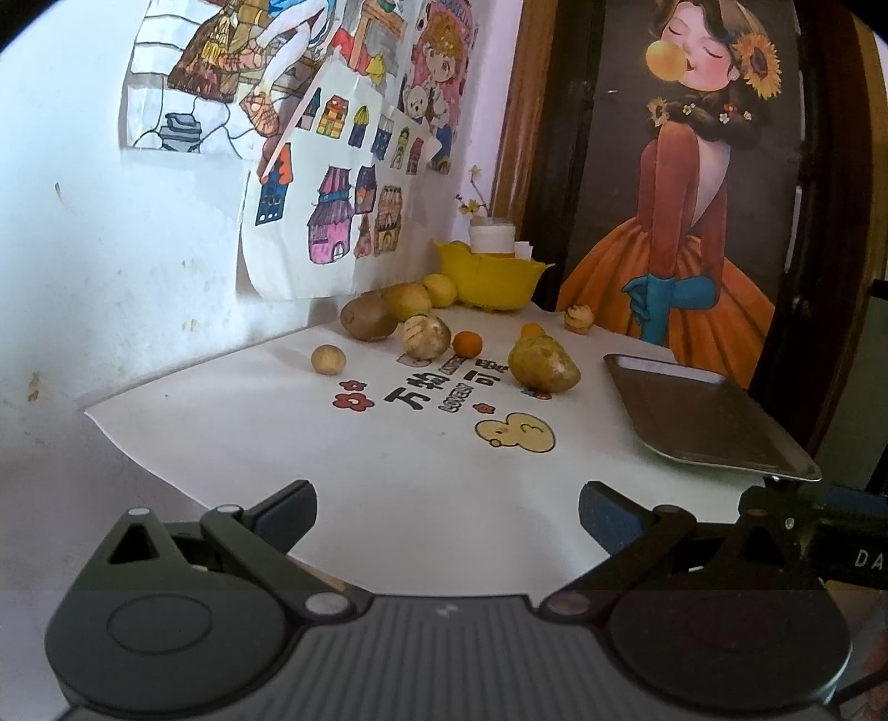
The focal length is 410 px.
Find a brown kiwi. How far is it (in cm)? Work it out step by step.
Position in the image: (365, 316)
Edge pixels: (353, 299), (381, 339)
Apparent size = √((381 − 353)² + (339 − 299)²) = 49 px
Real size ≈ 5.3 cm
Depth = focal length × real size / apparent size = 410 × 5.3 / 49 = 44.3 cm
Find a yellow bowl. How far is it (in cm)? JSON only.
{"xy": [488, 284], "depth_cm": 66.2}
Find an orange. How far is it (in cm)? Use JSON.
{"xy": [467, 344], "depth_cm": 44.3}
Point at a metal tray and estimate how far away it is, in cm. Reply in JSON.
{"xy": [695, 416], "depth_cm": 39.2}
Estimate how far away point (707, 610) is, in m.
0.05
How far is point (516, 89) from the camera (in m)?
0.69
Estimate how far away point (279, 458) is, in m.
0.22
